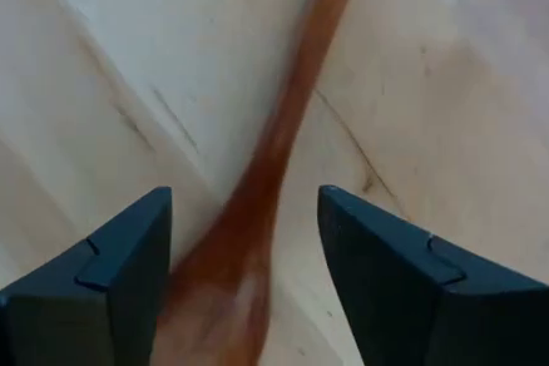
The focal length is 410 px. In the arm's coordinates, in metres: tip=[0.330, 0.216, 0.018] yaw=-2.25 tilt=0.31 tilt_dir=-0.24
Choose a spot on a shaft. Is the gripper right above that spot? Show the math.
Shaft: at (248, 228)
Spot straight below the gripper: (257, 190)
Offset right in the picture ~ -0.003 m
Offset up in the picture ~ -0.013 m
Picture right, in the arm's axes = (cos(yaw), sin(yaw)) = (cos(-2.25), sin(-2.25)) = (-0.628, -0.778)
Picture up, in the arm's axes = (-sin(yaw), cos(yaw)) = (0.778, -0.628)
Move = offset right * picture right + offset up * picture up = -0.003 * (-0.628, -0.778) + (-0.013) * (0.778, -0.628) = (-0.008, 0.010) m
New position = tip + move = (0.330, 0.216) + (-0.008, 0.010) = (0.322, 0.226) m
Distance to move = sqrt((-0.008)**2 + 0.010**2) = 0.013 m
Lined up (within 0.02 m)? 0.013 < 0.02, so yes
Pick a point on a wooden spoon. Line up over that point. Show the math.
Wooden spoon: at (298, 115)
Spot straight below the gripper: (257, 190)
Offset right in the picture ~ 0.013 m
Offset up in the picture ~ 0.024 m
Picture right, in the arm's axes = (cos(yaw), sin(yaw)) = (cos(-2.25), sin(-2.25)) = (-0.628, -0.778)
Picture up, in the arm's axes = (-sin(yaw), cos(yaw)) = (0.778, -0.628)
Move = offset right * picture right + offset up * picture up = 0.013 * (-0.628, -0.778) + 0.024 * (0.778, -0.628) = (0.011, -0.025) m
New position = tip + move = (0.330, 0.216) + (0.011, -0.025) = (0.341, 0.191) m
Distance to move = sqrt(0.011**2 + (-0.025)**2) = 0.027 m
Lined up to begin with (within 0.02 m)? 0.027 >= 0.02, so no
